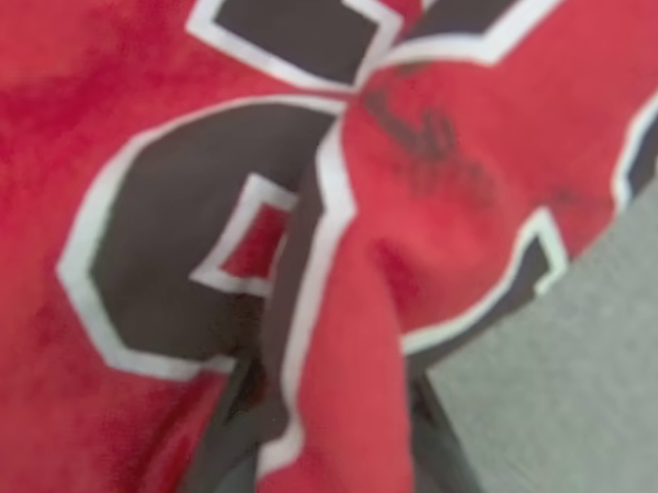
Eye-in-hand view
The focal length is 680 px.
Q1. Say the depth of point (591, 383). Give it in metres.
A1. I'd estimate 0.191 metres.

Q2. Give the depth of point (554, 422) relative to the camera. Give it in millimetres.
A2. 186 millimetres, roughly.

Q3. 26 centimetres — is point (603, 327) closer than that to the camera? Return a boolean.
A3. True

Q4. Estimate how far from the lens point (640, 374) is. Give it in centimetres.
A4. It's 20.2 centimetres away.

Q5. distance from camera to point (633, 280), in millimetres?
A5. I'd say 195 millimetres.

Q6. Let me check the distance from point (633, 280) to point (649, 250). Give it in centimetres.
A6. Estimated: 1.0 centimetres.

